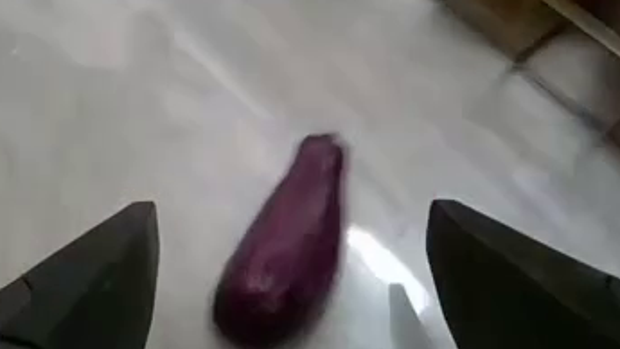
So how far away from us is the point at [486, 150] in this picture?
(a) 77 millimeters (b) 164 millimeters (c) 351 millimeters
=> (b)
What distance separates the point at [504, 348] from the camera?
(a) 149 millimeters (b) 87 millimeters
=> (b)
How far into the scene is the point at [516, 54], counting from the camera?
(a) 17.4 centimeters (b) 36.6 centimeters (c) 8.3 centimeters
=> (a)
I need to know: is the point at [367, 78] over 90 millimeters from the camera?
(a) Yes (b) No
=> (a)
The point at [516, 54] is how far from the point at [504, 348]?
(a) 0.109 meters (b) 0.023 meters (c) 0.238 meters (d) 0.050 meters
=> (a)
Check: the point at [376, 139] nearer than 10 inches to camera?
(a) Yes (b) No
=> (a)
